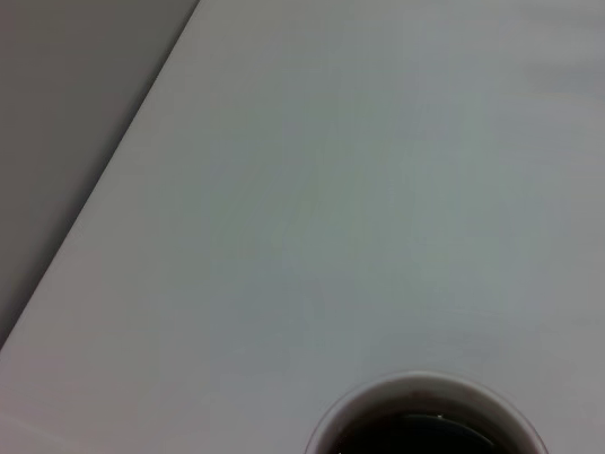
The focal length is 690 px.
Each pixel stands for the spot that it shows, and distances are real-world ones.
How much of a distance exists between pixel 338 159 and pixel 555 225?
12.5 cm

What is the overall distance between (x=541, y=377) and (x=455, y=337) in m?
0.042

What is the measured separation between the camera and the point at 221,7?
500 millimetres

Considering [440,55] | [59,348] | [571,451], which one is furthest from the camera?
[440,55]

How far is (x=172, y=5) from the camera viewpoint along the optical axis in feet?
1.555

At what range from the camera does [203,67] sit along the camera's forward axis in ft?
1.536

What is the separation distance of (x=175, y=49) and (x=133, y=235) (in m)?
0.154

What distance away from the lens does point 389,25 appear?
46.6 cm

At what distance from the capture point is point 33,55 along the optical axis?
355 millimetres

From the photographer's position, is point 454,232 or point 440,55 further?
point 440,55

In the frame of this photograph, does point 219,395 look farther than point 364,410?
Yes

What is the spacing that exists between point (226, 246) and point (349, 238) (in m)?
0.069

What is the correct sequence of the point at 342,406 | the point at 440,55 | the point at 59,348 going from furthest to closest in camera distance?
1. the point at 440,55
2. the point at 59,348
3. the point at 342,406

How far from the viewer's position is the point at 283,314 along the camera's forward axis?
35.8 cm

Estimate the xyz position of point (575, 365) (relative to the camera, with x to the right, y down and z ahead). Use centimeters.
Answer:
(12.5, 6.4, 32.5)

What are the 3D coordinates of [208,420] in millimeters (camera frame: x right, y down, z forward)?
(-46, 94, 333)

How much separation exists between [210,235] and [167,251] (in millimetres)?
26

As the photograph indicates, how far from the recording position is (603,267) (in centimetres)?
35.0

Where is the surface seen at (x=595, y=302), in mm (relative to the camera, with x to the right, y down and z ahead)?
(141, 36, 341)

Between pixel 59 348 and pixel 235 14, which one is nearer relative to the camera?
pixel 59 348

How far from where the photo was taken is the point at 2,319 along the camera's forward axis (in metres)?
0.375

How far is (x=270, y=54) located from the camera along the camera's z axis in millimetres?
467

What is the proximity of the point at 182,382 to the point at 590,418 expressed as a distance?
0.190m
